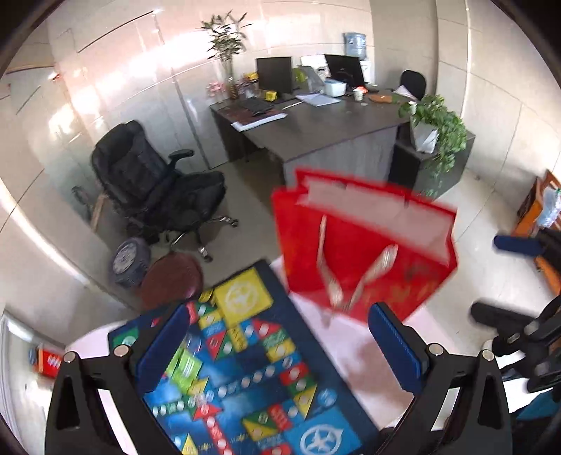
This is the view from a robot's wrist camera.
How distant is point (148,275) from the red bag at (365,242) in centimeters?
89.9

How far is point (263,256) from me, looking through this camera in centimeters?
150.8

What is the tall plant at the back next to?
The dark desk

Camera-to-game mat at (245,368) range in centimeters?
41.7

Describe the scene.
A gripper with black and blue fingers hovers over a pale table holding a colourful game mat and a red paper bag. Behind it is an office area with a dark desk, black chairs, monitors and green plants. The walls and floor are pale and shiny.

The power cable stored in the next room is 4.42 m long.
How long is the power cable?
The power cable is 4.42 m long.

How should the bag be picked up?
By its rope handles, gently

